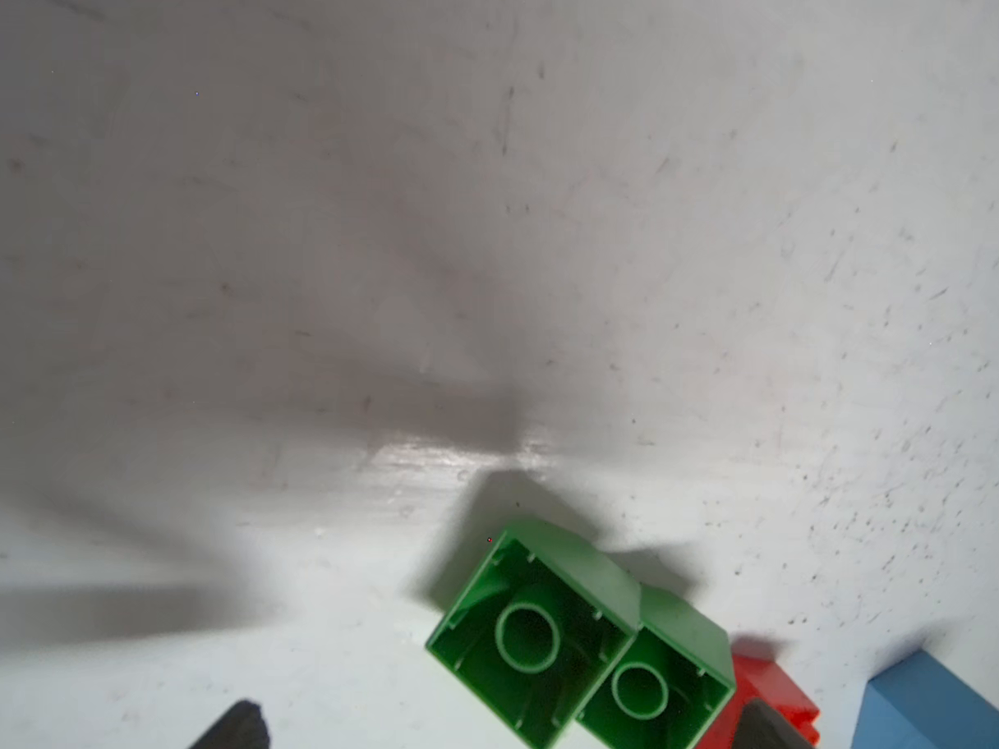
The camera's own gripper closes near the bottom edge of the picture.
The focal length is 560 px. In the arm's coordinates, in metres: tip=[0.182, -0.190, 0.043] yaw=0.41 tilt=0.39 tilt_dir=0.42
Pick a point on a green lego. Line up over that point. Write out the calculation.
Green lego: pixel (534, 635)
Where the gripper would land: (442, 614)
Gap right in the picture: about 0.017 m
Gap up in the picture: about -0.005 m
Picture right, in the arm's axes = (cos(yaw), sin(yaw)) = (cos(0.41), sin(0.41)) = (0.917, 0.399)
Picture up, in the arm's axes = (-sin(yaw), cos(yaw)) = (-0.399, 0.917)
Move = gap right * picture right + gap up * picture up = 0.017 * (0.917, 0.399) + (-0.005) * (-0.399, 0.917) = (0.018, 0.002) m
New position = tip + move = (0.182, -0.190) + (0.018, 0.002) = (0.200, -0.188) m
Length of the move = sqrt(0.018^2 + 0.002^2) = 0.018 m
Already lined up (within 0.02 m)? 0.018 < 0.02, so yes
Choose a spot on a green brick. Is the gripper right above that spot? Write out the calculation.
Green brick: pixel (649, 714)
Where the gripper would land: (442, 614)
Gap right in the picture: about 0.044 m
Gap up in the picture: about -0.033 m
Picture right, in the arm's axes = (cos(yaw), sin(yaw)) = (cos(0.41), sin(0.41)) = (0.917, 0.399)
Picture up, in the arm's axes = (-sin(yaw), cos(yaw)) = (-0.399, 0.917)
Move = gap right * picture right + gap up * picture up = 0.044 * (0.917, 0.399) + (-0.033) * (-0.399, 0.917) = (0.054, -0.013) m
New position = tip + move = (0.182, -0.190) + (0.054, -0.013) = (0.236, -0.203) m
Length of the move = sqrt(0.054^2 + (-0.013)^2) = 0.056 m
Lined up (within 0.02 m)? 0.056 >= 0.02, so no
